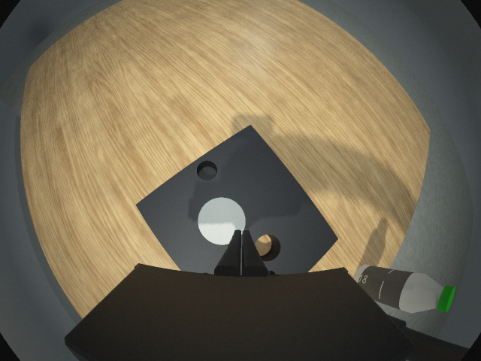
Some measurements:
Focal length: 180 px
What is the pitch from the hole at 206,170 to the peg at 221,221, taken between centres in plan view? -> 56 mm.
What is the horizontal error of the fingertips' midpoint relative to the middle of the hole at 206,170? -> 76 mm.
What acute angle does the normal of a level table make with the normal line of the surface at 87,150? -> 0°.
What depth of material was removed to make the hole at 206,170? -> 22 mm.
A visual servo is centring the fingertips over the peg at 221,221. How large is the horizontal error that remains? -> 22 mm.
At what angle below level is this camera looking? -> 75°.
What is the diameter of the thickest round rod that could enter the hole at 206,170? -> 22 mm.
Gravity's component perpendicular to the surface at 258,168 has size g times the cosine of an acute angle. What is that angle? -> 0°.
